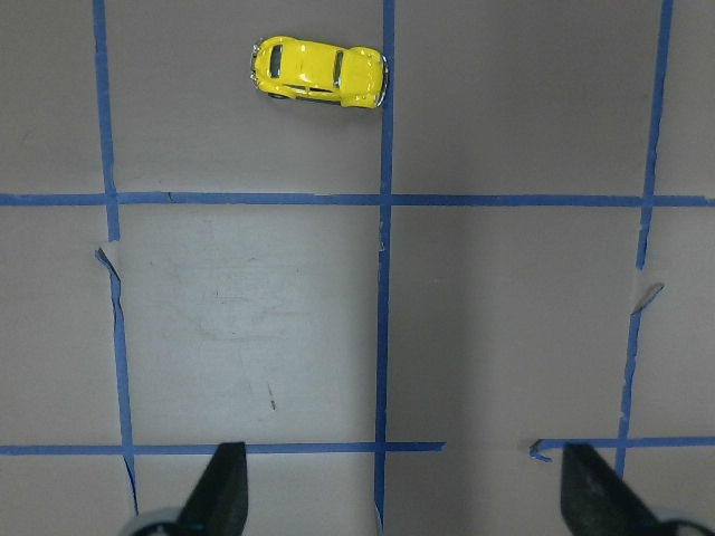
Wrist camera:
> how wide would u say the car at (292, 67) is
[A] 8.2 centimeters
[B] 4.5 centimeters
B
